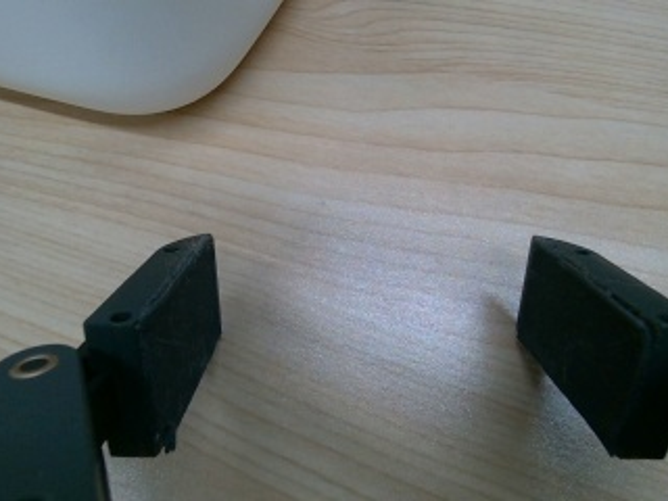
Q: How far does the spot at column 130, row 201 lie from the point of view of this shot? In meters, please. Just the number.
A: 0.121
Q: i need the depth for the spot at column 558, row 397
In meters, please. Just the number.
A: 0.098
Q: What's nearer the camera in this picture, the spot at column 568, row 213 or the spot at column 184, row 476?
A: spot at column 184, row 476
